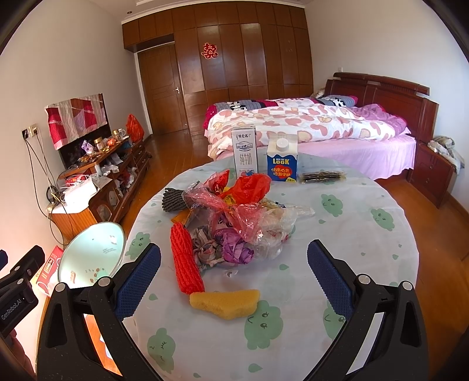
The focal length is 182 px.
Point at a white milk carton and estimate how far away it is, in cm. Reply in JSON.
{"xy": [245, 149], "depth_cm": 41.7}
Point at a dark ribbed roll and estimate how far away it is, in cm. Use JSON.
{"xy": [173, 199], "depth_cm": 34.4}
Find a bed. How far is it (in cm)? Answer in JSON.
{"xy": [308, 126], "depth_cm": 103.3}
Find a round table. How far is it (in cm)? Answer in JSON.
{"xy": [366, 240], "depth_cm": 23.8}
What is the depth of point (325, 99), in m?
1.902
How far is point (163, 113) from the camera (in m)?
3.568
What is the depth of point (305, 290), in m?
0.200
